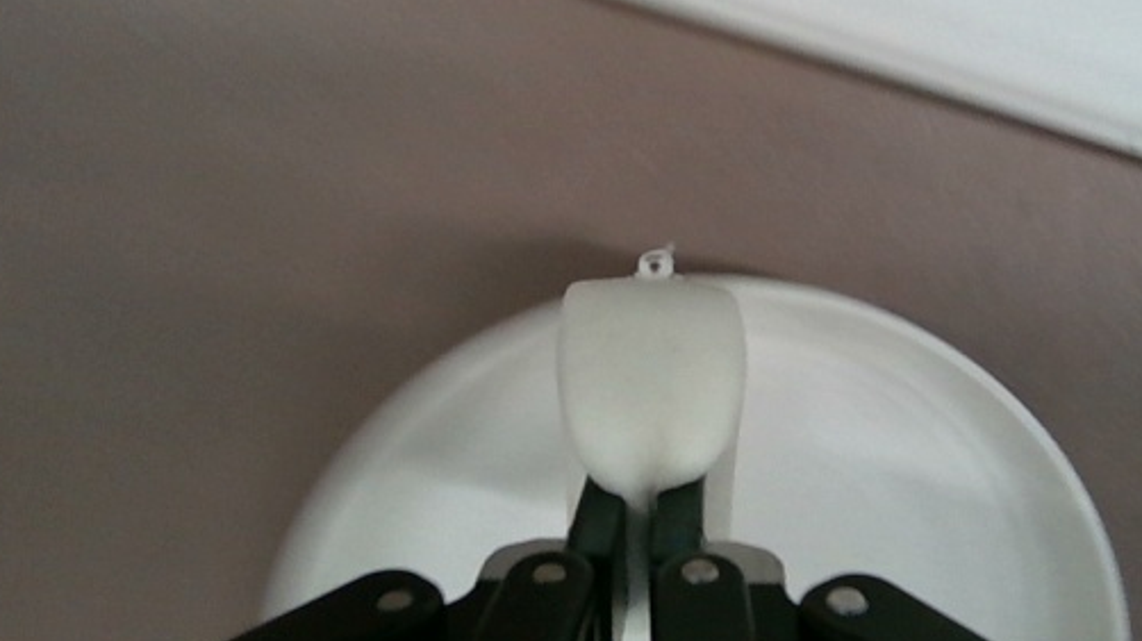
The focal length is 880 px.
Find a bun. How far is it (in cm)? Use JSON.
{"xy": [649, 380], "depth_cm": 14.2}
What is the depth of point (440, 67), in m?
0.21
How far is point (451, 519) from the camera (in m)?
0.20
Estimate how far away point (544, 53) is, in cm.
20.9
